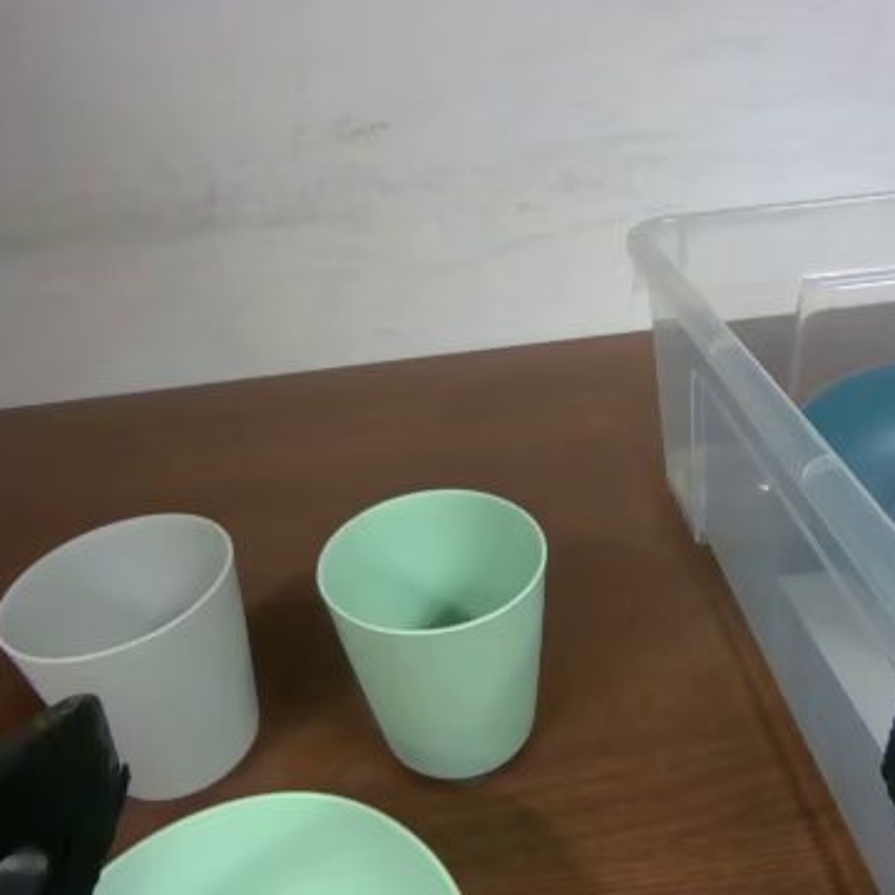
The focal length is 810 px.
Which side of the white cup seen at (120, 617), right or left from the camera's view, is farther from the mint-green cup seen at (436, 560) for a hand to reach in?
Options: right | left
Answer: left
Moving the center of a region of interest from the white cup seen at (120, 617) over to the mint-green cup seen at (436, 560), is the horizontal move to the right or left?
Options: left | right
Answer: right
